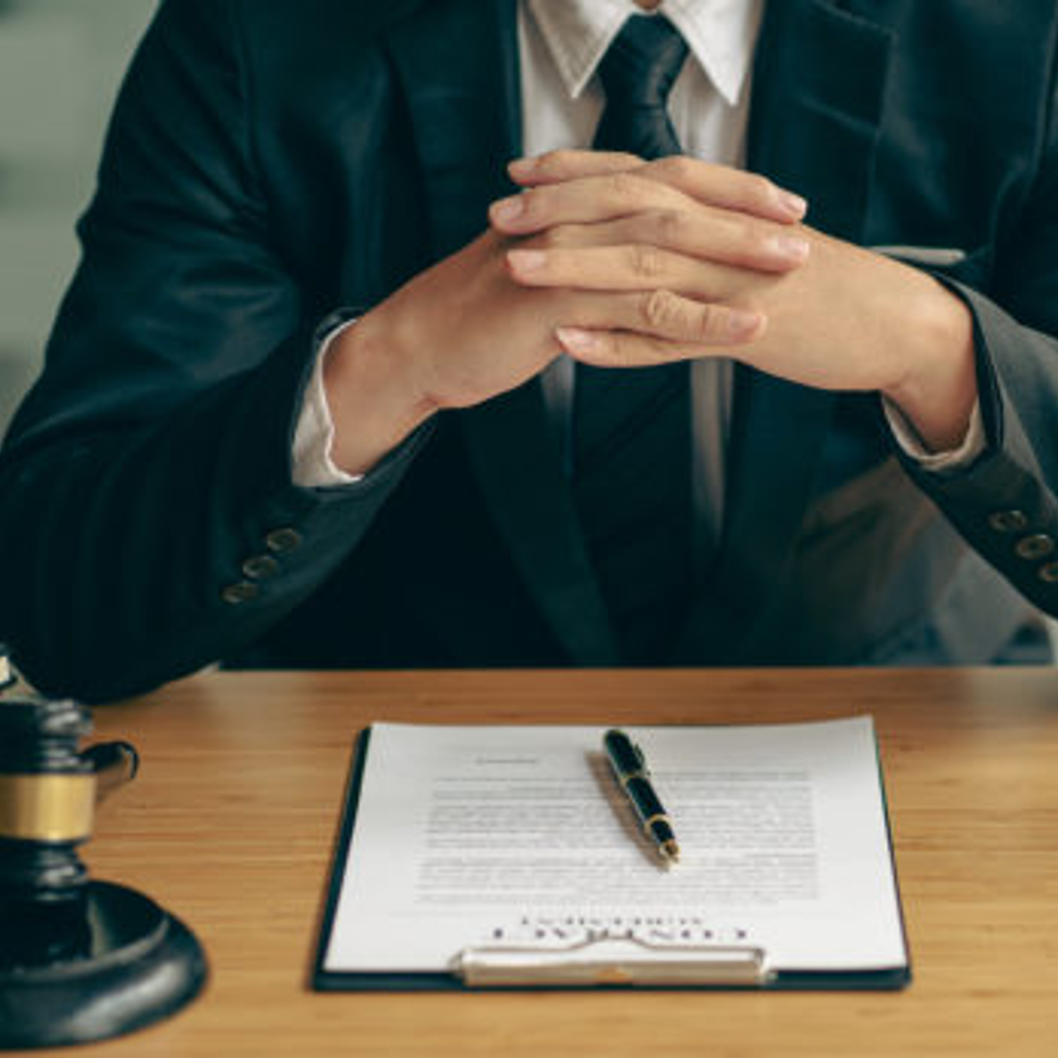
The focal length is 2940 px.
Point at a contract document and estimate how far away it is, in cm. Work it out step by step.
Location: (597, 871)
Edges: (342, 852), (889, 852)
Span in pixels = 889 - 342 = 547 px
True span: about 21.8 cm
Depth = focal length * true span / span in pixels = 2940 * 21.8 / 547 = 117.2 cm
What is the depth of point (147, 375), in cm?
152.6
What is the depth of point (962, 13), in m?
1.581
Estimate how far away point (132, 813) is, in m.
1.241
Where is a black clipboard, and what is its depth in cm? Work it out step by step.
Location: (585, 971)
Edges: (323, 922), (907, 983)
Span in pixels = sqrt((907 - 323)^2 + (983 - 922)^2) = 587 px
True span: about 21.4 cm
Depth = focal length * true span / span in pixels = 2940 * 21.4 / 587 = 107.2 cm
